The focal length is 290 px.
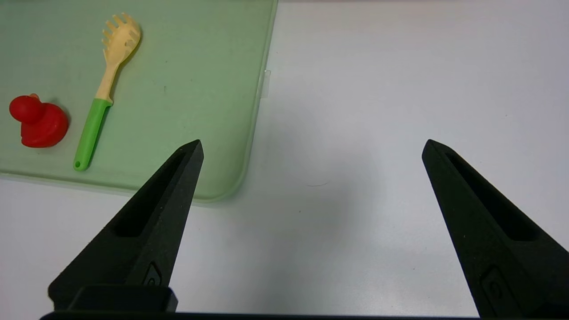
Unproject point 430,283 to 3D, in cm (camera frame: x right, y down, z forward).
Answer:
(10.8, 9.1, 21.8)

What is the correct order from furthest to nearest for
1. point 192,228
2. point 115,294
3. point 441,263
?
point 192,228 > point 441,263 > point 115,294

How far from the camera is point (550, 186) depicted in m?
0.226

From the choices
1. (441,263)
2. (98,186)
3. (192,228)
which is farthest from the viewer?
(98,186)

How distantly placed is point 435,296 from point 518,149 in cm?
14.1

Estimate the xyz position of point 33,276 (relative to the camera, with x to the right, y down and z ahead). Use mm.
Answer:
(-236, 105, 267)

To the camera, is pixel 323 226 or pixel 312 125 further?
pixel 312 125

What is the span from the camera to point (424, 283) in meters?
0.218

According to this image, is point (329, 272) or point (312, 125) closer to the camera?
point (329, 272)

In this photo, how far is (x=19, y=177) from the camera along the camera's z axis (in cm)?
29.3

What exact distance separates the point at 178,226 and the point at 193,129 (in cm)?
20.1

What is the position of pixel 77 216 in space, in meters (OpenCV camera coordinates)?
(-0.204, 0.051, 0.278)

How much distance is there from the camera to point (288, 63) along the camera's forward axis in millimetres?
297

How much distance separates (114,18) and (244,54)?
15.7 centimetres

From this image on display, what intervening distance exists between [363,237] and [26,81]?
41.3 cm

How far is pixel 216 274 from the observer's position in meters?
0.243

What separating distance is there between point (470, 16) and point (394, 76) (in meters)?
0.103

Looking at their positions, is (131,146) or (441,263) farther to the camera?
(131,146)

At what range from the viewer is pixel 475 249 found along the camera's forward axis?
8.9 centimetres

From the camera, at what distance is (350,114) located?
0.887 ft

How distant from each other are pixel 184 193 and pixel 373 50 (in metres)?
0.253

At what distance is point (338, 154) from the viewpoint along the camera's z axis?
260mm

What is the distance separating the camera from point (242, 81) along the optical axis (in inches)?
11.59
